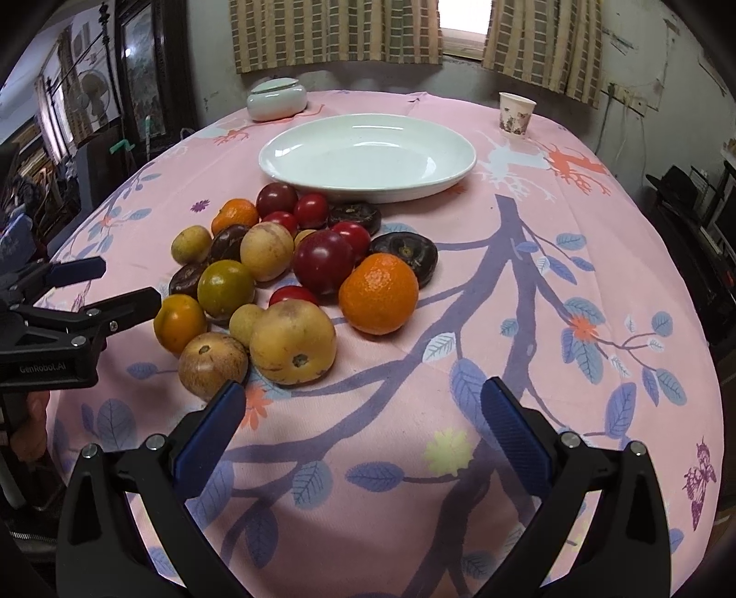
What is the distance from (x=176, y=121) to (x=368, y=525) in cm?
171.5

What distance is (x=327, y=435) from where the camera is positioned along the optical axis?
0.132 metres

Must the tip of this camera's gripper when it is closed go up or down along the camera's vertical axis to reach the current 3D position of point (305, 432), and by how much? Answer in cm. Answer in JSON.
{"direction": "down", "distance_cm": 3.1}

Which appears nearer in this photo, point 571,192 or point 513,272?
point 513,272

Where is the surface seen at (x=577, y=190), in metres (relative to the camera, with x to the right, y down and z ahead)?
(0.290, -0.150, 0.282)

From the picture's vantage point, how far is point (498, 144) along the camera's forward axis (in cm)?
38.1

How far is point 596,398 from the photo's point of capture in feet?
0.422

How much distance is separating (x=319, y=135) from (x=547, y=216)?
321 mm

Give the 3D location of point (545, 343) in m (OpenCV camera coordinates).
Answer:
(0.121, 0.029, 0.160)

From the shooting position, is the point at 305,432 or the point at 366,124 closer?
the point at 305,432

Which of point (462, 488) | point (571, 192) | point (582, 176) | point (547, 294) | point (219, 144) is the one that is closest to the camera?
point (462, 488)

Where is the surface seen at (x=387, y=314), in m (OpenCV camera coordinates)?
(0.012, 0.007, 0.147)

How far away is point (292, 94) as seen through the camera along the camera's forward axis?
1.551ft

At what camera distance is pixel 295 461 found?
12.1 centimetres

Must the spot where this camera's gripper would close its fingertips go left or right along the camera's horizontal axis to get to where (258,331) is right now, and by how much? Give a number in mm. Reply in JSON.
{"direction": "left", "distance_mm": 53}

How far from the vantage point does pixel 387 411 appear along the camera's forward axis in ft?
0.458

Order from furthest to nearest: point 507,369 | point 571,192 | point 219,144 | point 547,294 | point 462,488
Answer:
point 219,144 → point 571,192 → point 547,294 → point 507,369 → point 462,488

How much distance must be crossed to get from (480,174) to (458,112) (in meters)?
0.310

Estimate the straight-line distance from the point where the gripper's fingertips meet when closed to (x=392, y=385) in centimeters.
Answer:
2.6

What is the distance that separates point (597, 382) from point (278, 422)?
20.1cm

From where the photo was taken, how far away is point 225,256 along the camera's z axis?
0.186 metres

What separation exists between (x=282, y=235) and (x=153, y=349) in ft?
0.423

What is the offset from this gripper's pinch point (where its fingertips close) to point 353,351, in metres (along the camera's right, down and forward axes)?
(-0.008, -0.007, 0.034)

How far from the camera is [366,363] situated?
159 mm

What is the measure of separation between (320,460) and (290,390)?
4.3 centimetres

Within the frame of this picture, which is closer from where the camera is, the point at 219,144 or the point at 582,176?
the point at 582,176

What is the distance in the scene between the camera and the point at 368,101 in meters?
0.540
